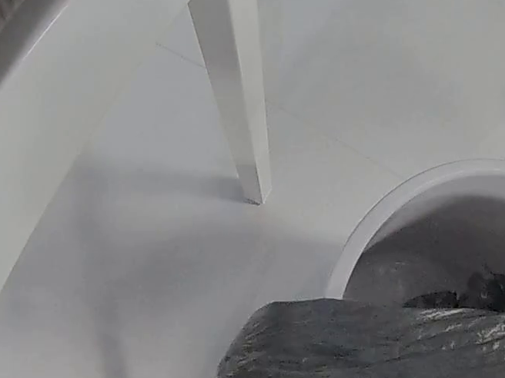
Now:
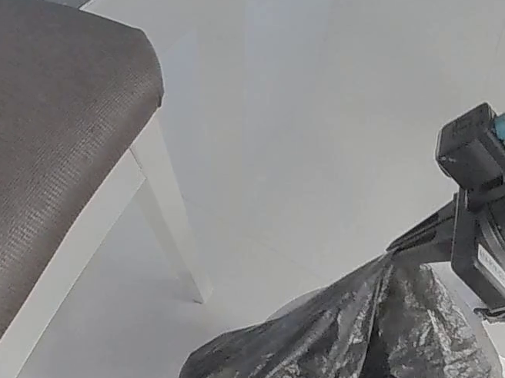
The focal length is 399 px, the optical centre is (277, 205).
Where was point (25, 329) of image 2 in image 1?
[10, 193]
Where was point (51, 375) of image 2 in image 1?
[85, 294]
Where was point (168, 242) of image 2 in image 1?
[231, 104]
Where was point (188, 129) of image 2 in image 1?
[234, 9]
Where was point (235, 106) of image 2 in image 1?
out of view
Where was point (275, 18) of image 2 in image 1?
out of view
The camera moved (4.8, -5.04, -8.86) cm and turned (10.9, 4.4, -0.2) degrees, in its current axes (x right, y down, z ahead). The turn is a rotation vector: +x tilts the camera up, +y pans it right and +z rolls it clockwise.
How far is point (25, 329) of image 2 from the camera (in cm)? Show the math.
Match in image 1: (10, 193)
Lens distortion: too large to triangulate
Depth ~ 18.2 cm
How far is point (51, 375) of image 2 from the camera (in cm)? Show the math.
Match in image 1: (85, 294)
Lens distortion: too large to triangulate
Depth ~ 49.0 cm
